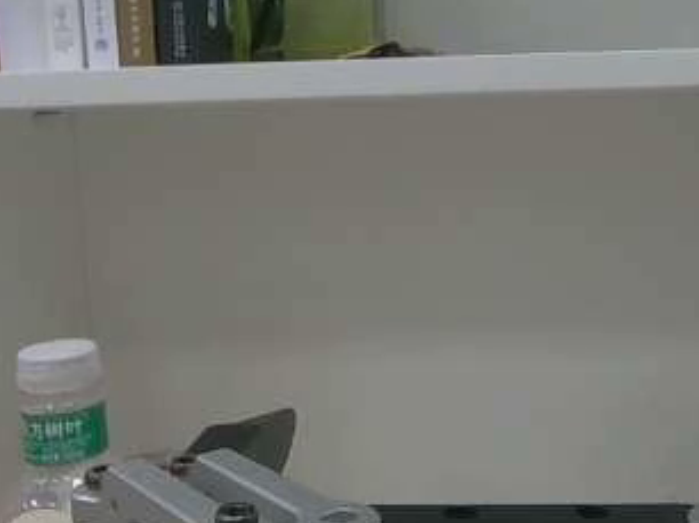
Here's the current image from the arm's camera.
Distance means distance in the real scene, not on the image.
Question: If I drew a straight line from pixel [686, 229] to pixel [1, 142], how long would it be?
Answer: Approximately 48.5 centimetres.

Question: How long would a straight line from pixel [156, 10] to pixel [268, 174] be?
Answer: Roughly 21.2 centimetres.

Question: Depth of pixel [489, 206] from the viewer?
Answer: It's 67.6 centimetres away.

